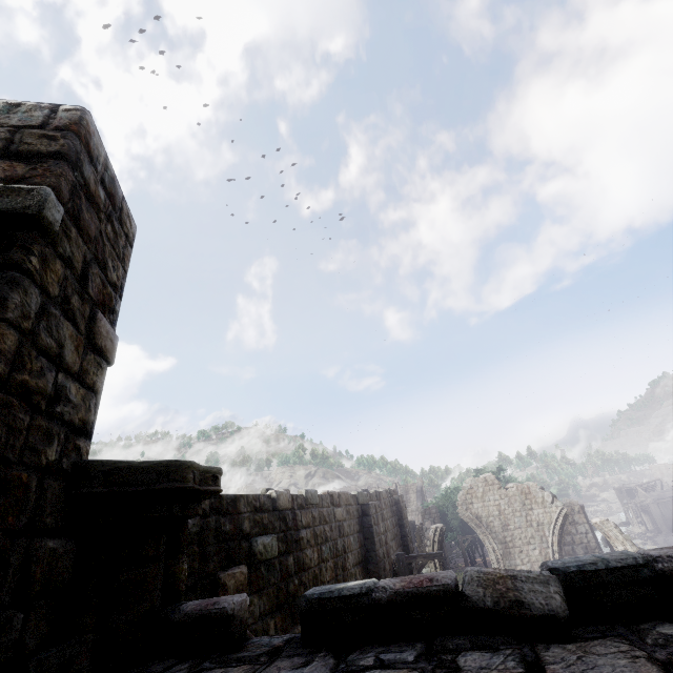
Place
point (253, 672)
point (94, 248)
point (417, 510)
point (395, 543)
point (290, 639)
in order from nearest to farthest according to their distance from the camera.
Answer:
1. point (253, 672)
2. point (290, 639)
3. point (94, 248)
4. point (395, 543)
5. point (417, 510)

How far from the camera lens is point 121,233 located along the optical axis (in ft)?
11.0

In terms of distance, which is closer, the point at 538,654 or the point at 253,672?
the point at 538,654

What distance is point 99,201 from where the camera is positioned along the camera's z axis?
2.89m

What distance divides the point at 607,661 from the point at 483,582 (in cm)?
71

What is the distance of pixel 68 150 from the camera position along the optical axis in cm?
247

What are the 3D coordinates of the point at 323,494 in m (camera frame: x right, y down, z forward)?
(-0.37, 4.48, 9.52)

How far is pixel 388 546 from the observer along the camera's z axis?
13.9m

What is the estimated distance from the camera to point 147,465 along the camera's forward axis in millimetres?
2771

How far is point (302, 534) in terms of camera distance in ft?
25.8

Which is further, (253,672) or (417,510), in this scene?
(417,510)

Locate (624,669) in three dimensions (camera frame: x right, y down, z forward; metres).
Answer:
(1.21, 1.40, 1.41)

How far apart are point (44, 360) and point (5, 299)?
456 millimetres

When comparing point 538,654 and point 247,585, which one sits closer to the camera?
point 538,654

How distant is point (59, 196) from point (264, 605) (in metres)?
6.90

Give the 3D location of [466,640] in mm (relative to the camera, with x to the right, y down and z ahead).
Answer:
(744, 1743, 1927)

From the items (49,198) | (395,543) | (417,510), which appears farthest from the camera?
(417,510)

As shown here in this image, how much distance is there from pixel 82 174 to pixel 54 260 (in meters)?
0.85

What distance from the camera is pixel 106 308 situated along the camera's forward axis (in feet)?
9.88

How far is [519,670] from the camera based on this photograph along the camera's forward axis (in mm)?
1534

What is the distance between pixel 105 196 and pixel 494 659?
4248 millimetres

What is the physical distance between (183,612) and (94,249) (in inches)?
118

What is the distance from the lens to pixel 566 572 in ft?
6.63
